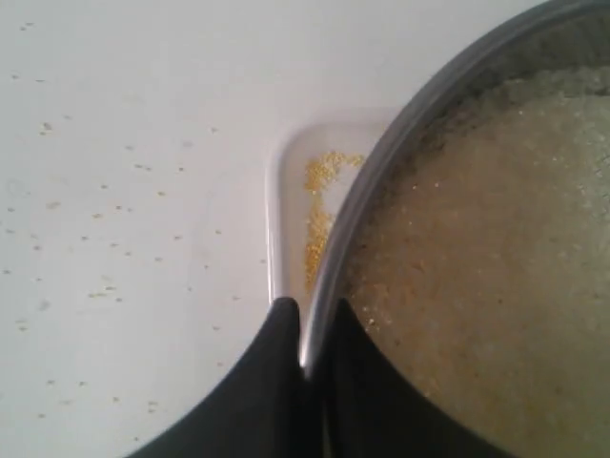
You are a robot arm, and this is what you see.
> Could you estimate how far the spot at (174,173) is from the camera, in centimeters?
21.2 cm
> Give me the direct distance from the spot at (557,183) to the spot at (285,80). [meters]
0.127 m
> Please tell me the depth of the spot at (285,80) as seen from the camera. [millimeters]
223 mm
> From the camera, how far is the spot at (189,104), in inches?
8.6 in
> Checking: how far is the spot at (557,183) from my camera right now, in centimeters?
14.6 cm
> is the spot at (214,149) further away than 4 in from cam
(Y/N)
Y
